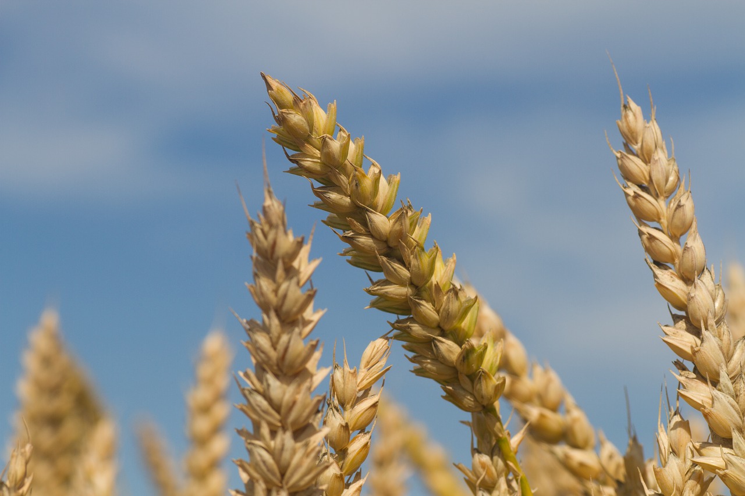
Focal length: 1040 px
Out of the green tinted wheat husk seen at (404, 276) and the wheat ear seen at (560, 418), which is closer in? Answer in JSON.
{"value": "green tinted wheat husk"}

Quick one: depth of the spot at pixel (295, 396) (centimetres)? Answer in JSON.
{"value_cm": 16}

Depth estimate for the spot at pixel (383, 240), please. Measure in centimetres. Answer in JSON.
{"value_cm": 19}

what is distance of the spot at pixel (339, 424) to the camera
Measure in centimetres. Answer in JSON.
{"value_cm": 18}

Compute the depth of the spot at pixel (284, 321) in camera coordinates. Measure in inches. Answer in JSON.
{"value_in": 6}

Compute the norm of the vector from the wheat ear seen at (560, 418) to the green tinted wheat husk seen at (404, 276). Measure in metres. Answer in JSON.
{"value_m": 0.08}

